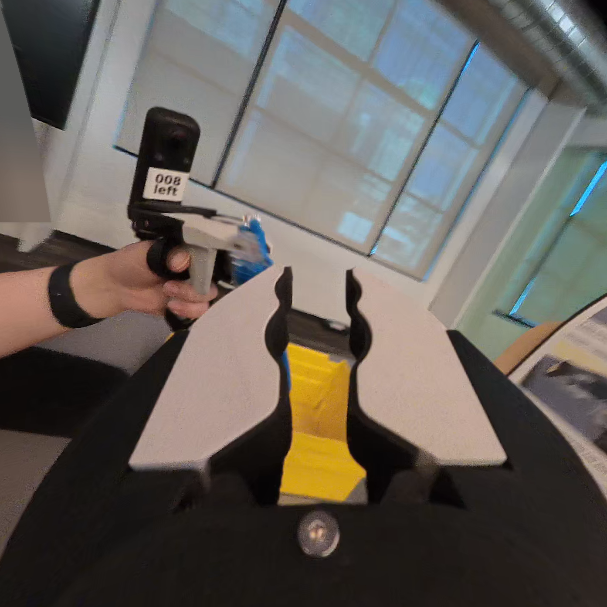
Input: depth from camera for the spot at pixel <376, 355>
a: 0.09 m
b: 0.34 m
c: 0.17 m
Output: a: 0.09 m
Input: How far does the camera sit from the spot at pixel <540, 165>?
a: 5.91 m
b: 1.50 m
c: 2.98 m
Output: c: 2.98 m
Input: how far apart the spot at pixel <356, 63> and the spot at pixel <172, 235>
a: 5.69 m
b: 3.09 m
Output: b: 3.09 m
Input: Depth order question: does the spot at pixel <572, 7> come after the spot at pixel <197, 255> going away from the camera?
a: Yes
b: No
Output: a: Yes
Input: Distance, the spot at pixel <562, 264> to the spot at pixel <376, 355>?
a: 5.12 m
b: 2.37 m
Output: a: 5.12 m
